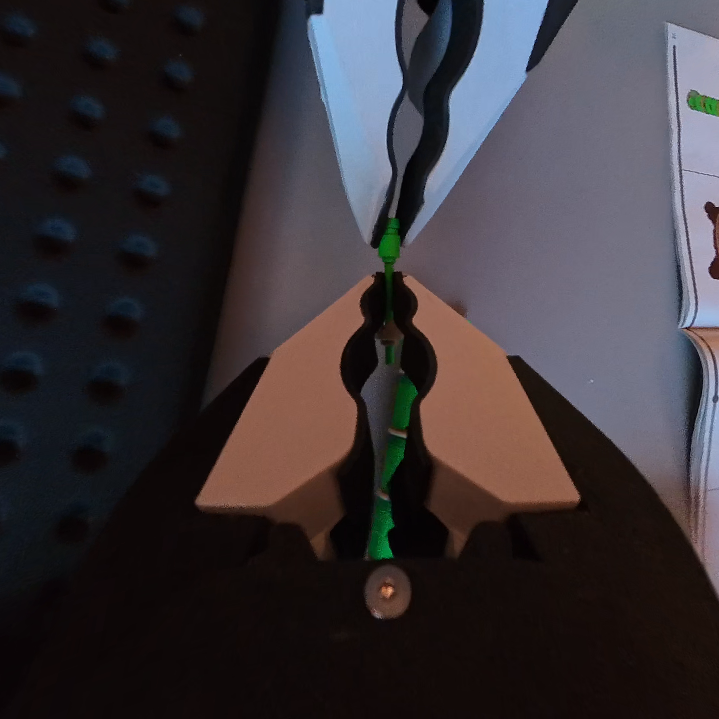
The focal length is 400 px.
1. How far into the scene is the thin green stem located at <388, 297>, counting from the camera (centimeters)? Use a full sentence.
Along the camera's viewing axis, the thin green stem located at <388, 297> is 13.5 cm out.
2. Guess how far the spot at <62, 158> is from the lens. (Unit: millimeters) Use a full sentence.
The spot at <62, 158> has a depth from the camera of 132 mm.
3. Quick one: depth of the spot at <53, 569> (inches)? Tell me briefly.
The spot at <53, 569> is at a depth of 5.5 in.
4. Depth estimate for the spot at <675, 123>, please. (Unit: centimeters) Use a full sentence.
The camera sees the spot at <675, 123> at a depth of 21.5 cm.
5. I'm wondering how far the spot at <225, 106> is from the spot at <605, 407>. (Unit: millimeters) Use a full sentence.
Measured point to point, the spot at <605, 407> and the spot at <225, 106> are 232 mm apart.
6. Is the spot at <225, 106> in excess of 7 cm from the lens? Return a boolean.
True
